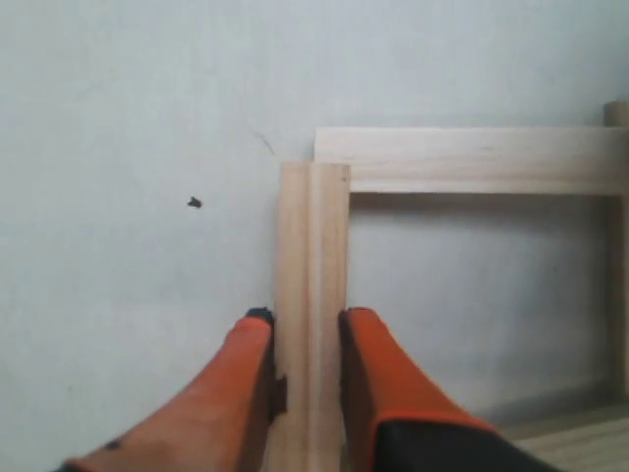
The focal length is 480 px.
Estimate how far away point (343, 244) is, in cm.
11.1
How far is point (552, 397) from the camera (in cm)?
14.5
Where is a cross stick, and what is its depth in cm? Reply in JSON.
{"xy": [473, 160], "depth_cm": 12.4}
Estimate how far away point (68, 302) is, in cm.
14.0
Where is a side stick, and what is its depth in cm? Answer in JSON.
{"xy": [313, 226], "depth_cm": 11.1}
